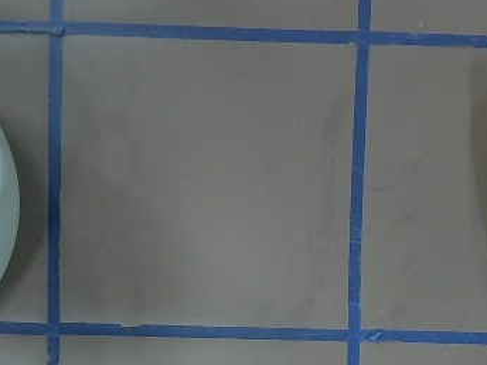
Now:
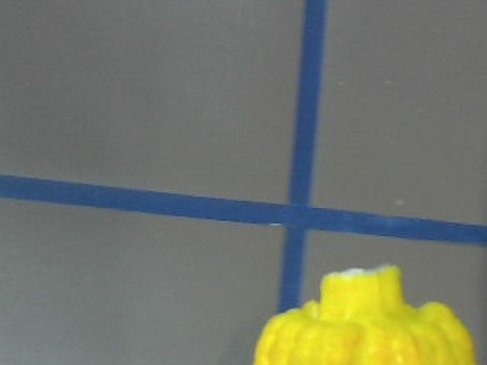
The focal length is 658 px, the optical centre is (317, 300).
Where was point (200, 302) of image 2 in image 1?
[312, 91]
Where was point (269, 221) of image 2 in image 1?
[348, 41]
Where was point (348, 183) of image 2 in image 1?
[391, 16]
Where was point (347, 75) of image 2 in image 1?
out of view
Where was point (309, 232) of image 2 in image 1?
[370, 46]
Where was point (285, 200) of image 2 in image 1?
[355, 28]
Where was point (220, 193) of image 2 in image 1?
[319, 27]
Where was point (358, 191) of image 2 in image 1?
[396, 20]
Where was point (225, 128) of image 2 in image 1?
out of view
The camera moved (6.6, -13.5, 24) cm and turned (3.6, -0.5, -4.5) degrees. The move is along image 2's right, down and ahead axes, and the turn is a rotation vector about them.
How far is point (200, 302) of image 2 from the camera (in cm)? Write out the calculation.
In image 1: (312, 91)
Lens distortion: small
Without the rotation = (312, 91) rotated by (-3.6, 0.5, 4.5) degrees = (332, 136)
Parallax in y = 136 - 302 = -166 px
Pixels from centre = 136 - 300 = -164 px
Depth = (focal length · move down - pixels from centre · move ahead) / parallax = (658 · (-13.5) - (-164) · 24) / (-166) = (-8883 - (-3936)) / (-166) = -4947 / (-166) = 29.8 cm
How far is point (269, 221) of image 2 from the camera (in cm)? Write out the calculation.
In image 1: (348, 41)
Lens distortion: small
Without the rotation = (348, 41) rotated by (-3.6, 0.5, 4.5) degrees = (371, 91)
Parallax in y = 91 - 221 = -130 px
Pixels from centre = 91 - 300 = -209 px
Depth = (focal length · move down - pixels from centre · move ahead) / parallax = (658 · (-13.5) - (-209) · 24) / (-130) = (-8883 - (-5016)) / (-130) = -3867 / (-130) = 29.7 cm
